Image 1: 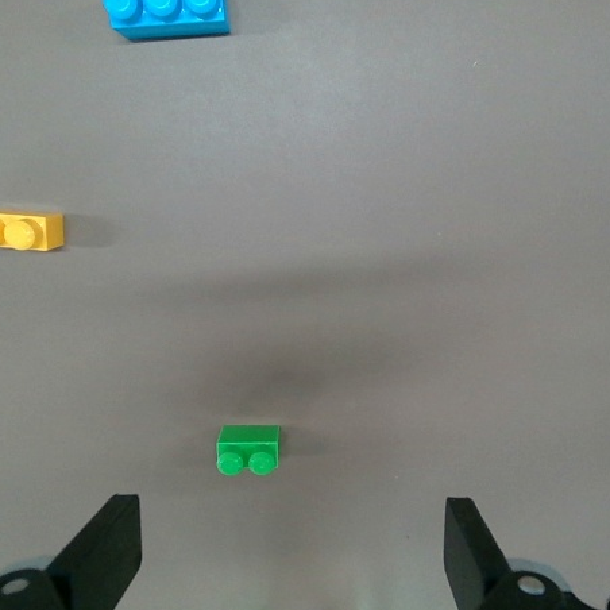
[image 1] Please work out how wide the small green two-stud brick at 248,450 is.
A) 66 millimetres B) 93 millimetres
A
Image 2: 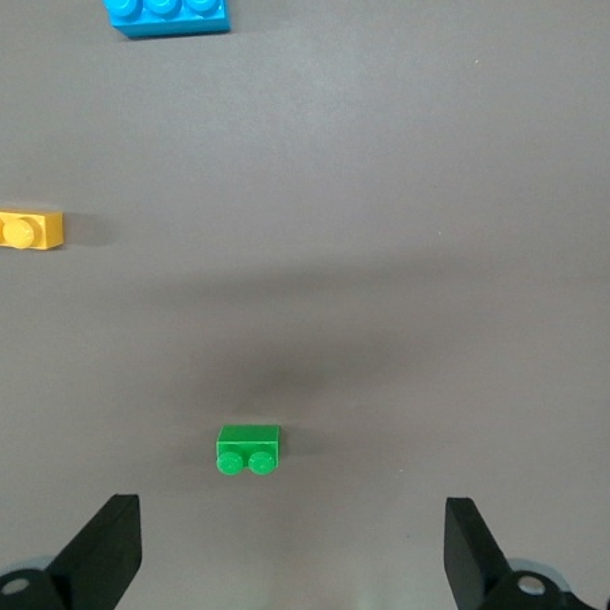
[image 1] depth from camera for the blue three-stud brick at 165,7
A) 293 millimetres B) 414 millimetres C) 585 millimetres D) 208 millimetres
B
